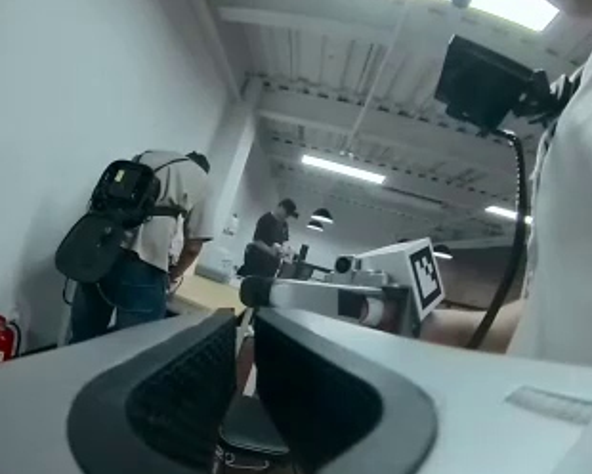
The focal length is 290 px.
distant one of the spot at pixel (170, 52), the spot at pixel (205, 127): The spot at pixel (205, 127).
distance camera to the spot at pixel (184, 25): 1.23 metres.
straight-line distance the spot at pixel (18, 226) to the spot at pixel (75, 211): 0.27 metres.
